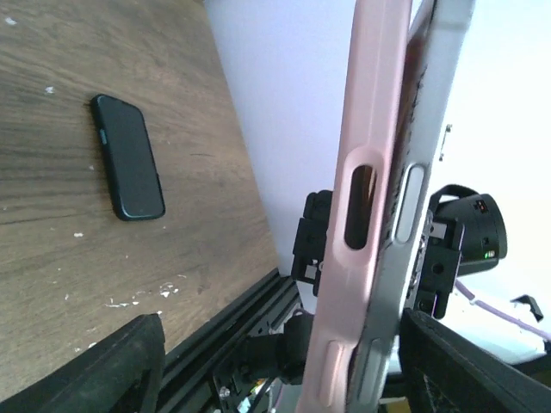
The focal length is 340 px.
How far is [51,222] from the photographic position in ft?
0.999

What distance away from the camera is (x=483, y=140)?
0.668 m

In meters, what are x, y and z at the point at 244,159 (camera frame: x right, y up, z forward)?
(-0.076, 0.111, 0.750)

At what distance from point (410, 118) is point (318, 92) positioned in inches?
29.14

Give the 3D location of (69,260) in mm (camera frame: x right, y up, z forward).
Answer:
(-195, -47, 311)

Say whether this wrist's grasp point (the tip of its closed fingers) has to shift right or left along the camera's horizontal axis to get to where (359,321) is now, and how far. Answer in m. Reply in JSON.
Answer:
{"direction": "right", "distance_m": 0.019}

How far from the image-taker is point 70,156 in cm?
34.1

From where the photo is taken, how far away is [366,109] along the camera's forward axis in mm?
70

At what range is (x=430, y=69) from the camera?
0.063m

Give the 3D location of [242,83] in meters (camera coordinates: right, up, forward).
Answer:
(-0.089, 0.305, 0.817)

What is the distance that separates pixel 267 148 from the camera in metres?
0.811

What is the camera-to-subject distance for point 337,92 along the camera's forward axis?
749mm

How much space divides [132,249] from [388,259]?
36.4 cm

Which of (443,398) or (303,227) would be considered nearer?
(443,398)

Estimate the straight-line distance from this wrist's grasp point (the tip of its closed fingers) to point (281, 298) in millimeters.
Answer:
646

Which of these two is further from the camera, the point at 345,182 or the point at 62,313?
the point at 62,313

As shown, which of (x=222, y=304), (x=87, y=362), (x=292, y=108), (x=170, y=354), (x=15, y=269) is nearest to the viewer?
(x=87, y=362)

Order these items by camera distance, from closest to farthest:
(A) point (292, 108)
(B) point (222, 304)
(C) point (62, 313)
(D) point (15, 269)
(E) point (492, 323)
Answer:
(D) point (15, 269), (C) point (62, 313), (E) point (492, 323), (B) point (222, 304), (A) point (292, 108)

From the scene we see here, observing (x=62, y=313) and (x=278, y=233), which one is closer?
(x=62, y=313)

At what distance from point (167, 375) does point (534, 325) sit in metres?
0.433

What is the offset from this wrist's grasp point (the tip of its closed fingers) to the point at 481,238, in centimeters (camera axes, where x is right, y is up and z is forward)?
(15.7, 1.2, 16.5)

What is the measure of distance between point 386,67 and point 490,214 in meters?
0.242

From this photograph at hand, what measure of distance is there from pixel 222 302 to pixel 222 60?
599 mm

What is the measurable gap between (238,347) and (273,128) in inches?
19.69

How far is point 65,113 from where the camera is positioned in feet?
1.145

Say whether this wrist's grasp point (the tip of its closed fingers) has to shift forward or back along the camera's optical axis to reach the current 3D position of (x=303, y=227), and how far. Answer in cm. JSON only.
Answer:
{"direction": "forward", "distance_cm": 13.9}

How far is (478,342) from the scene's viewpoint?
1.239ft
